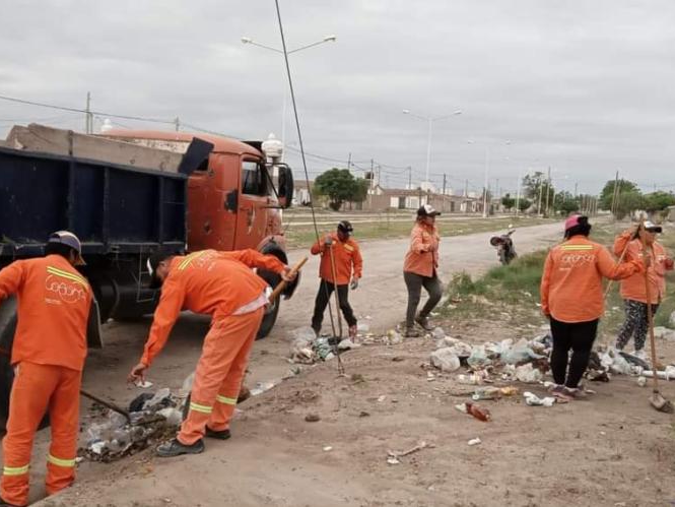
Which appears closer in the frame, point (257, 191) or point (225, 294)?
point (225, 294)

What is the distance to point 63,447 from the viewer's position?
455 cm

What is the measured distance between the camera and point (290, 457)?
4857mm

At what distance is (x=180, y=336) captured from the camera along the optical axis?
959 cm

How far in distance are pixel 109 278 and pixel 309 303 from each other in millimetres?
5201

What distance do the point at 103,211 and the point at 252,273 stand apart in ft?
7.59

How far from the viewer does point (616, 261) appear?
252 inches

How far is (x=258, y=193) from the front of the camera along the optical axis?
954 centimetres

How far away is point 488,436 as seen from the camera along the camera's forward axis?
5293mm

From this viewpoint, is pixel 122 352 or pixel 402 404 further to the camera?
pixel 122 352

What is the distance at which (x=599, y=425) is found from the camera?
18.2ft

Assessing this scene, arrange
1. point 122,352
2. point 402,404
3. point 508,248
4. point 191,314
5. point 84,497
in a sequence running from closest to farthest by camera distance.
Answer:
point 84,497 < point 402,404 < point 122,352 < point 191,314 < point 508,248

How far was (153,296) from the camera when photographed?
802 centimetres

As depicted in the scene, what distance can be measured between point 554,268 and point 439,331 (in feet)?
10.8

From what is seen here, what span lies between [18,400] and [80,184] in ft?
8.97

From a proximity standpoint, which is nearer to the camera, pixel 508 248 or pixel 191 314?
pixel 191 314

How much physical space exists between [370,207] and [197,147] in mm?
67302

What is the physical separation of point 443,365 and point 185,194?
338cm

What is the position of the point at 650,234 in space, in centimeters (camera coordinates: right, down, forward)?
(302, -19, 722)

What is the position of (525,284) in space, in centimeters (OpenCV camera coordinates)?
(350, 59, 1395)

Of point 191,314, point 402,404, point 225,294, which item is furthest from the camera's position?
point 191,314

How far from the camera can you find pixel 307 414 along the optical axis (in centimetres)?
584

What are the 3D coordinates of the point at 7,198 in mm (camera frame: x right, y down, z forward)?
(-2527, -420, 5802)
